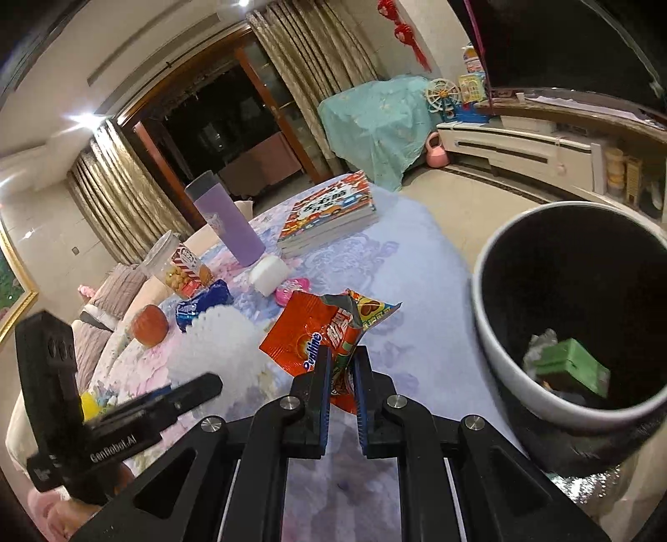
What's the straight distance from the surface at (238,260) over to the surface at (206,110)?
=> 3395 mm
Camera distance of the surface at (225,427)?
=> 64 mm
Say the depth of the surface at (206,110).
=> 2464 mm
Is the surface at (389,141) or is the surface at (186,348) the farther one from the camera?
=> the surface at (389,141)
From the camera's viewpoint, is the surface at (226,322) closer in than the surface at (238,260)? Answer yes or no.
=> yes
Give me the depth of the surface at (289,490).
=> 134 mm
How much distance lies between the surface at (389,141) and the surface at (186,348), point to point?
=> 1734 mm
